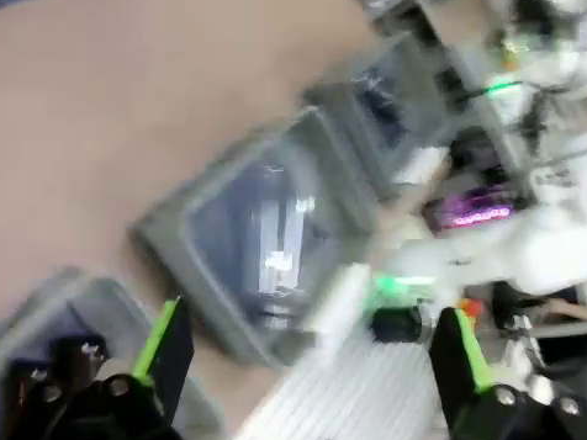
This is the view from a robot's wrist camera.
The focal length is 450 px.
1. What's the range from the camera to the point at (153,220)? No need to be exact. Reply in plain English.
About 50 cm from the camera.
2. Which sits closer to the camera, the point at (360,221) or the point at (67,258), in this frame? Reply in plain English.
The point at (67,258) is in front.
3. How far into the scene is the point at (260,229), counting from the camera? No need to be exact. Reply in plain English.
The point at (260,229) sits about 65 cm away.
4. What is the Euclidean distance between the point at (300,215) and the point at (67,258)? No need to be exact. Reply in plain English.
I'd say 38 cm.
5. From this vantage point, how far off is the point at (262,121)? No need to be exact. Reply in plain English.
Roughly 75 cm.
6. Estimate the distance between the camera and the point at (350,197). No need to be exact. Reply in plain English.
Roughly 76 cm from the viewpoint.
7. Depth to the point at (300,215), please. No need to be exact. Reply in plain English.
It's 71 cm away.
